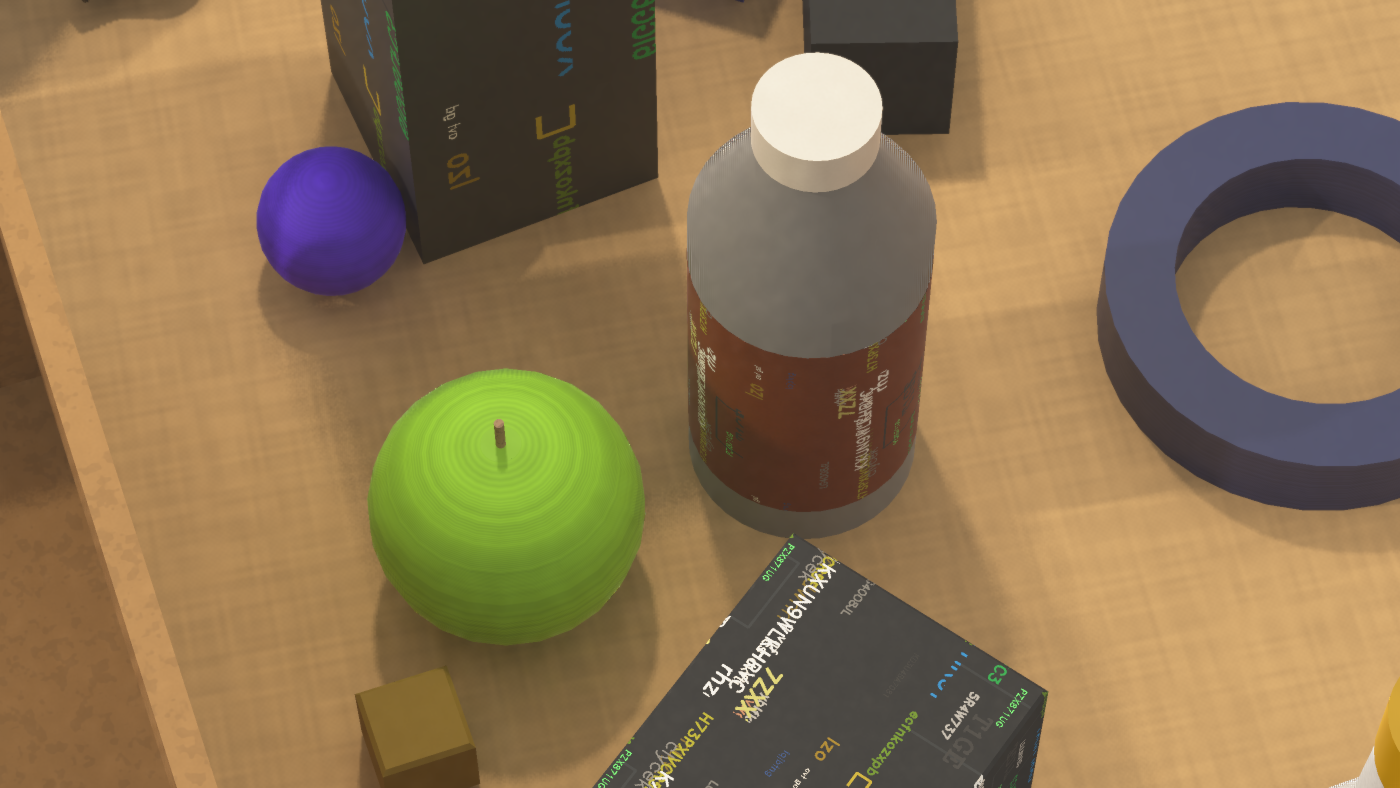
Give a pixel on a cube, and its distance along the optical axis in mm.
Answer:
(418, 733), 933 mm

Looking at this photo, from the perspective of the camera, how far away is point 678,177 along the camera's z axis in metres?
1.044

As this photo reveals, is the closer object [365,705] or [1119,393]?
[365,705]

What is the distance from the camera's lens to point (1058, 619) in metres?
0.976

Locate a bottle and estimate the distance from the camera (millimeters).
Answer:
[807, 306], 892 millimeters

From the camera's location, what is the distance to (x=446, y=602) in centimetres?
93.4

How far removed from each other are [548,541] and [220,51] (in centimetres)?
21.6

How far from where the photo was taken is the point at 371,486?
0.947 meters

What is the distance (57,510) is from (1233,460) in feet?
1.002

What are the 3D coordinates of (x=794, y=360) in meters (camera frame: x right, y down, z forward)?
(0.023, -0.008, 0.909)

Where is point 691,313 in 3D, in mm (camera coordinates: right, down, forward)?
(-2, -20, 932)

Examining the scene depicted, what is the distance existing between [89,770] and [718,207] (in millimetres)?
217

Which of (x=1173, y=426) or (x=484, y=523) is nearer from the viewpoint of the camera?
(x=484, y=523)

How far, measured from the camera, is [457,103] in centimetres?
97.2

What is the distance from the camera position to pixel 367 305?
40.29 inches

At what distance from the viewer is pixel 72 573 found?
38.55 inches

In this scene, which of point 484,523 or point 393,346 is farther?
point 393,346

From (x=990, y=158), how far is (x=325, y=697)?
240 mm

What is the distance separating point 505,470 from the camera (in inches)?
36.41
